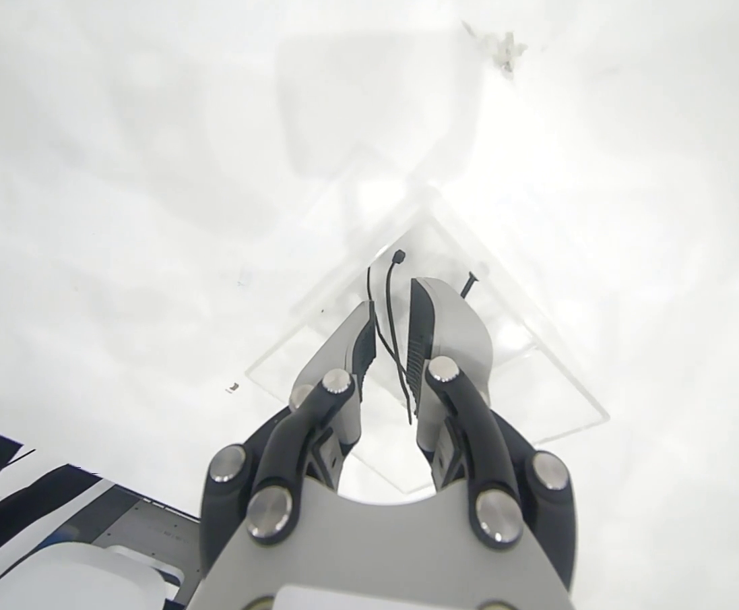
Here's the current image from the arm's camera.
<question>How far away from the viewer does the surface at 41,290 sit?</question>
<answer>18.0 cm</answer>
<question>So how far is the surface at 296,160 from the surface at 697,208?</question>
<answer>14.4 cm</answer>
<question>The surface at 697,208 is less than 5 cm from camera, true? Answer yes or no.</question>
<answer>No</answer>
<question>What depth would a depth sensor at the camera report for the surface at 153,64?</question>
<answer>11.0 cm</answer>
